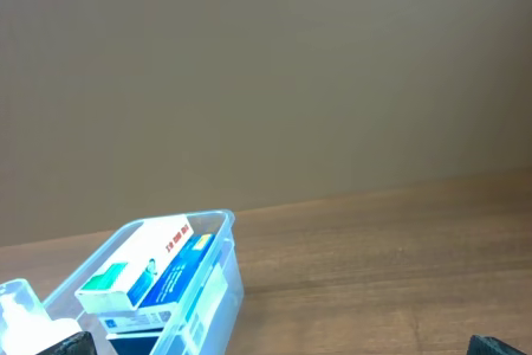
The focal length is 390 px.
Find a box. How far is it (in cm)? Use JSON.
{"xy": [115, 289], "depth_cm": 30.5}
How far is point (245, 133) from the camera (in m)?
0.58
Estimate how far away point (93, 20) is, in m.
0.52
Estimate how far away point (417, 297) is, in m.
0.38
